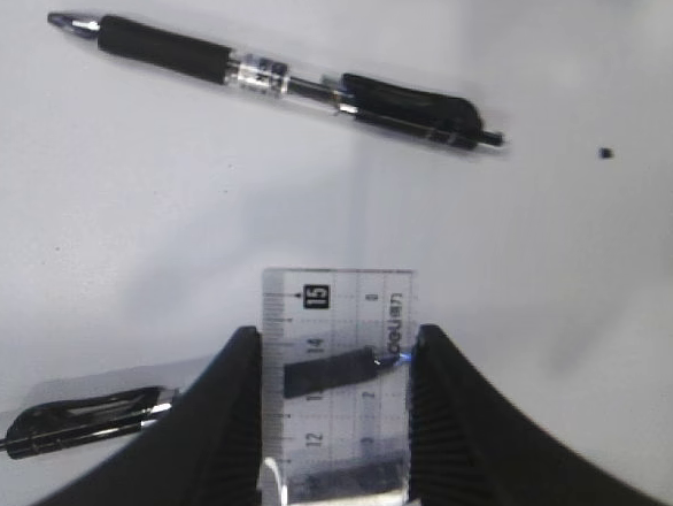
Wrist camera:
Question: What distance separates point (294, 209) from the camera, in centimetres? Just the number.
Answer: 19.1

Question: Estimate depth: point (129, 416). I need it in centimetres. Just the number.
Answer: 18.9

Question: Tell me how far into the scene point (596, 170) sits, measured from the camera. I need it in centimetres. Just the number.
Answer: 19.9

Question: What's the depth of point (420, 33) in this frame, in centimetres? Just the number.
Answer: 18.4

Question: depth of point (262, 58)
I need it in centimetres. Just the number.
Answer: 17.2

